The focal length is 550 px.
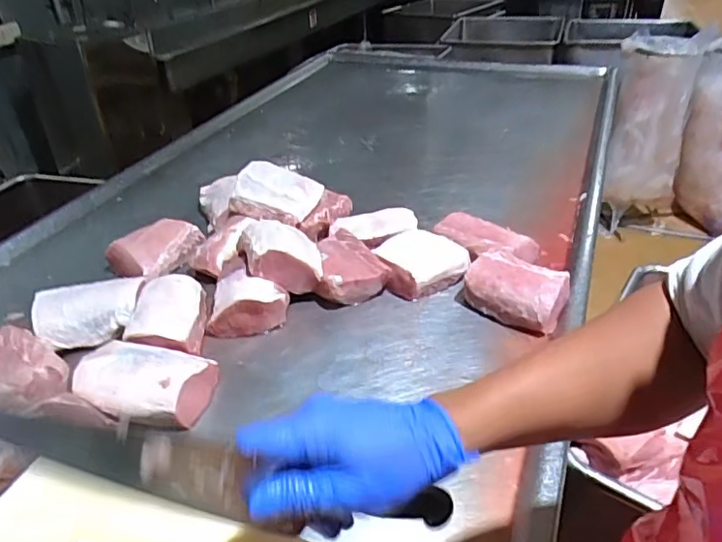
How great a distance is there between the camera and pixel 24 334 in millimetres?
861

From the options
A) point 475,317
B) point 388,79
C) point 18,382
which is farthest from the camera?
point 388,79

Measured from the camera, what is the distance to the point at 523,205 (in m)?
1.231

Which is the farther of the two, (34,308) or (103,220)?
(103,220)

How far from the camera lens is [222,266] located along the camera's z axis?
1.035m

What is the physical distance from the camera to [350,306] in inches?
37.13

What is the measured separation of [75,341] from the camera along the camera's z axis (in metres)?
0.888

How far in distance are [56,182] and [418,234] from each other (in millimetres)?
1594

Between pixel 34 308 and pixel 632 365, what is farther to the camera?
pixel 34 308

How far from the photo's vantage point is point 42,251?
1.252 metres

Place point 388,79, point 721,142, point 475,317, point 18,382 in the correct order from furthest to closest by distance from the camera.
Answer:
1. point 721,142
2. point 388,79
3. point 475,317
4. point 18,382

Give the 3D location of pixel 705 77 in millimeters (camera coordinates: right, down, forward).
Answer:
(1454, -816, 2316)

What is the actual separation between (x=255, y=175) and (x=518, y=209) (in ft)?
1.898

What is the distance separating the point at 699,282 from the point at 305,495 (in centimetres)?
29.0

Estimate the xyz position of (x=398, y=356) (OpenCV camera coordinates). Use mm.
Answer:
(57, 131, 841)

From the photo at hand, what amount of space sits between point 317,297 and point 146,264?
0.349 m

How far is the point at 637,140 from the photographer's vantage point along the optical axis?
2478mm

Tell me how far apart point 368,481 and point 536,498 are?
0.371m

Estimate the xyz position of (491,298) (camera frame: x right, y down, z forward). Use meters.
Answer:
(0.212, 0.045, 0.893)

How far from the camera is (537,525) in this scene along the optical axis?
0.591 m

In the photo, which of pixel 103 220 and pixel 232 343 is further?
pixel 103 220

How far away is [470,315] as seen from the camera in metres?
0.918

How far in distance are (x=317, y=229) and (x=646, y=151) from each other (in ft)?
6.773
